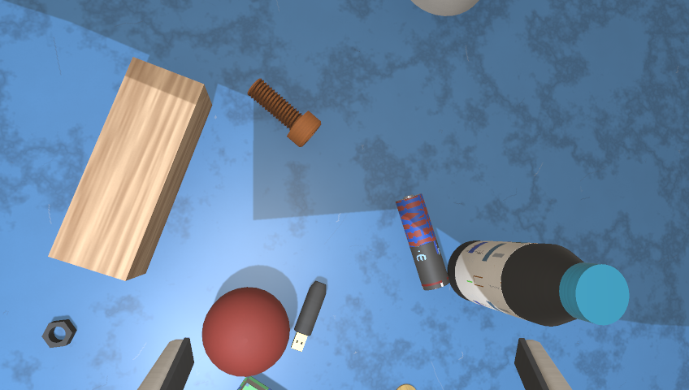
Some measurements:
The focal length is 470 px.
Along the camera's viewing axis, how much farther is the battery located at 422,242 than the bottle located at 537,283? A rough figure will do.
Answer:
9 cm
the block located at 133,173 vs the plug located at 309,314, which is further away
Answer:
The plug
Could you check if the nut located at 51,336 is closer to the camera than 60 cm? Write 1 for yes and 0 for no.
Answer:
1
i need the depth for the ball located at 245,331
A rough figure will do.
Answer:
28 cm
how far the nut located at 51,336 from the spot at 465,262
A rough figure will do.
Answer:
29 cm
